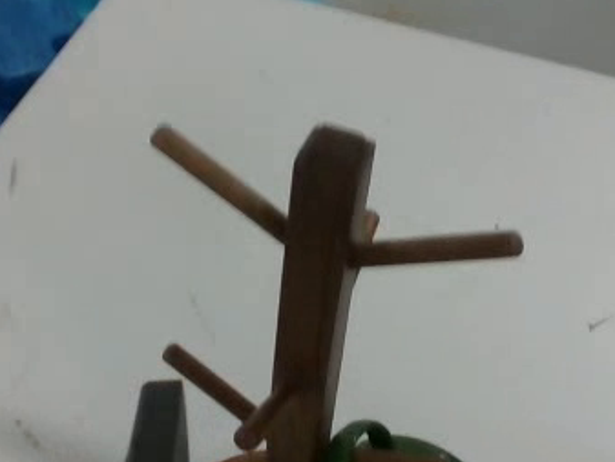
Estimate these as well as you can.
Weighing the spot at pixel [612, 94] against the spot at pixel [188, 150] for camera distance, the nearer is the spot at pixel [188, 150].
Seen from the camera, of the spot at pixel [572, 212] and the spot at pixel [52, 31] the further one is the spot at pixel [52, 31].
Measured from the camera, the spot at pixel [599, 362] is 28.7 inches away.
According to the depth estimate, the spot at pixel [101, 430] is 25.4 inches from the camera.
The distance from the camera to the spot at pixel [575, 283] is 30.6 inches.
